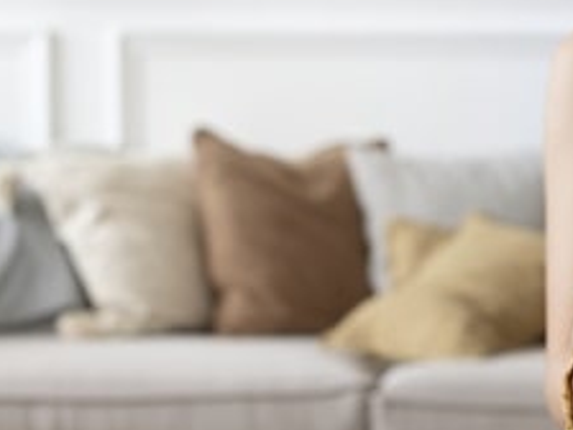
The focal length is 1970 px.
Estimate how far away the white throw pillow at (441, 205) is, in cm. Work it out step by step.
Edges: (363, 216), (544, 216)
Physical size ≈ 36.3 cm
Size in the image = 544 − 363 = 181 px
Depth = focal length × physical size ÷ size in the image = 1970 × 36.3 ÷ 181 = 395.1 cm
